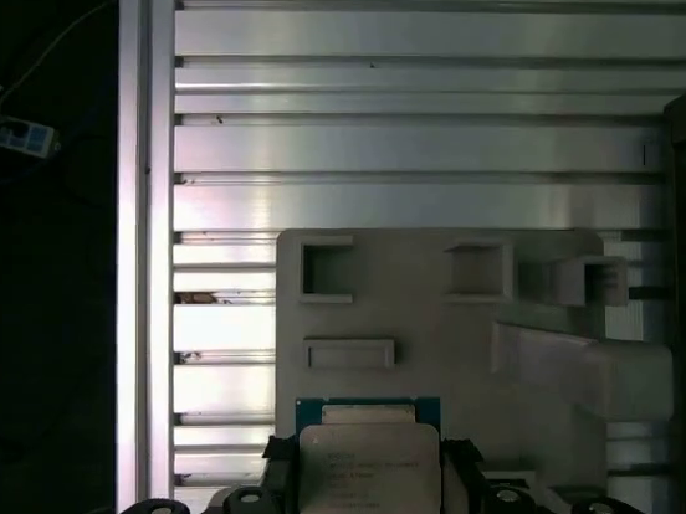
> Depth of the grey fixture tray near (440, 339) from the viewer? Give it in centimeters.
roughly 31.9 centimeters
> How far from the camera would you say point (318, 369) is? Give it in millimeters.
roughly 313 millimeters
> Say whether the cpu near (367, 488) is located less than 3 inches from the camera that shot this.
no
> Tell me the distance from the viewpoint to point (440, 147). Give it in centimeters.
roughly 33.4 centimeters
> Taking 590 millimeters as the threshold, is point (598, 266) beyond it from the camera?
no
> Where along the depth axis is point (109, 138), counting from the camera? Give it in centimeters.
roughly 113.8 centimeters
